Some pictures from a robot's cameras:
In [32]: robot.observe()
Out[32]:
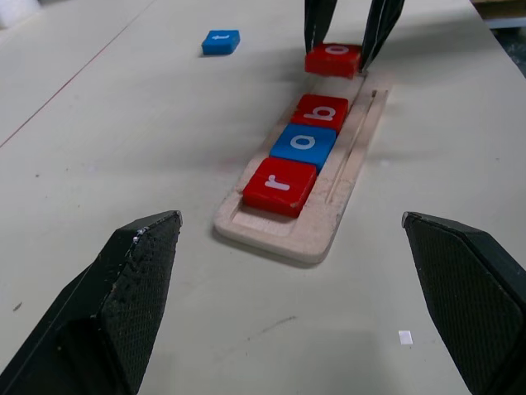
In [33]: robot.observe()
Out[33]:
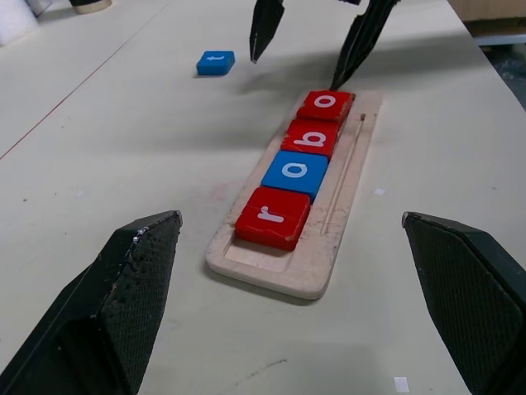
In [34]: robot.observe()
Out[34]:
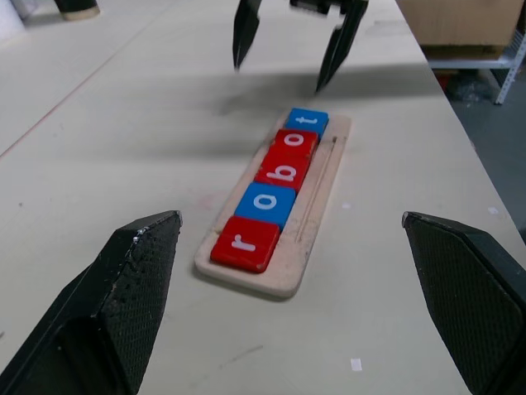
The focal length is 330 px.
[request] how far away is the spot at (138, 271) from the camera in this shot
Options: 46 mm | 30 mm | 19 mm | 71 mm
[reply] 71 mm
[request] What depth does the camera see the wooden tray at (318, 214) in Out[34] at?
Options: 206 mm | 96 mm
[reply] 206 mm
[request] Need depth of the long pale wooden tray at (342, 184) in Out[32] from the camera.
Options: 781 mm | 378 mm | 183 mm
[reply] 183 mm
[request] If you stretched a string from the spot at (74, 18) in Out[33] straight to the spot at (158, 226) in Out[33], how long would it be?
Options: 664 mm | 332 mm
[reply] 664 mm
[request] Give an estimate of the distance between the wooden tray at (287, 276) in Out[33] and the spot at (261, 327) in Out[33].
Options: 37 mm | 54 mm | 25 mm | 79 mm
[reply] 25 mm
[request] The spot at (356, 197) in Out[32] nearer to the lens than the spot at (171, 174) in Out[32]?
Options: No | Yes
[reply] Yes
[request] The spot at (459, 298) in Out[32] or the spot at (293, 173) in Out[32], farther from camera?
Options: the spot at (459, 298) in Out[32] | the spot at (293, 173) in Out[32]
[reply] the spot at (293, 173) in Out[32]
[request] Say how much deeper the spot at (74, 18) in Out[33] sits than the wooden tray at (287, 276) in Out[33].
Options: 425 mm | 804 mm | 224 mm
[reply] 425 mm
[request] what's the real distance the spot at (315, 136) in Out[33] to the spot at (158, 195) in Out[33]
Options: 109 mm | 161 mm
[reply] 109 mm
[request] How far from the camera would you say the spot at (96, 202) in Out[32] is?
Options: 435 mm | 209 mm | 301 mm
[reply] 209 mm
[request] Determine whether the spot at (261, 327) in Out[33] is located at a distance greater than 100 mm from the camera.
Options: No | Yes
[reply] Yes
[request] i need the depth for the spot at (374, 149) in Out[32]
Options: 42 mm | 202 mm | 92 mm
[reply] 202 mm
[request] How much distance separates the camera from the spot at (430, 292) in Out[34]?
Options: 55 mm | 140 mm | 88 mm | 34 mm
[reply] 88 mm
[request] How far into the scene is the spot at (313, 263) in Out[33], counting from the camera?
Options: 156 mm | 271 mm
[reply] 156 mm
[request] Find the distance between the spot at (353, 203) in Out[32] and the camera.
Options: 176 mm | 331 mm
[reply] 176 mm
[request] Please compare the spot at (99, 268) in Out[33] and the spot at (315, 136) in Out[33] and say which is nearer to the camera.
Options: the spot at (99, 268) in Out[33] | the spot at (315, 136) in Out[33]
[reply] the spot at (99, 268) in Out[33]
